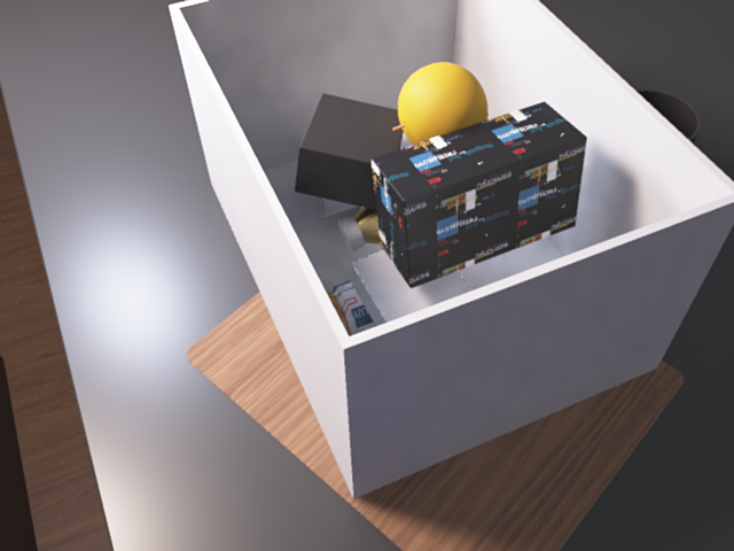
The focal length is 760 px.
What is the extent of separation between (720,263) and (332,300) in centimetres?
40.2

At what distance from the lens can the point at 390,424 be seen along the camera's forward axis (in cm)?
54.3

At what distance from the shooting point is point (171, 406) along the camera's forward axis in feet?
2.202

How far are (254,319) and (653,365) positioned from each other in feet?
1.215

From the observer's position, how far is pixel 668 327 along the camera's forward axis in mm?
629

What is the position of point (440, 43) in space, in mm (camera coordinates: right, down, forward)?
(81, -254, 828)

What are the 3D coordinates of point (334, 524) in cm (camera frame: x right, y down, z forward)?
(-2.6, 19.7, 60.3)

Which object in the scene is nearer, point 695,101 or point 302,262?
point 302,262

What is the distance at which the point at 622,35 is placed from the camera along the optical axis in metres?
1.016

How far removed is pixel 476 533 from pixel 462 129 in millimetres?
320

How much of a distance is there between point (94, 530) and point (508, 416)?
1076 mm

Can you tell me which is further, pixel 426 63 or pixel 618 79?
pixel 426 63

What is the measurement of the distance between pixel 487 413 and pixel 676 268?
0.180 meters

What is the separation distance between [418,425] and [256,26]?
0.406 m

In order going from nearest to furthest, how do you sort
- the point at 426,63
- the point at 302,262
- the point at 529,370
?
the point at 302,262 < the point at 529,370 < the point at 426,63

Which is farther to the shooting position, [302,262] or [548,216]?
[548,216]

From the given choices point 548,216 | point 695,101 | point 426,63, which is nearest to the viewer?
point 548,216

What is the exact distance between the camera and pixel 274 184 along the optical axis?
840mm

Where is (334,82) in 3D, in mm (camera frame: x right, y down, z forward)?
(-35, -205, 806)

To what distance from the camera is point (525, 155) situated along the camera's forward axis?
575 mm

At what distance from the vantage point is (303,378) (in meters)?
0.659

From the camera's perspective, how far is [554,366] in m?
0.590

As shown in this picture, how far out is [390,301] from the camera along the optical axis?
63.2cm
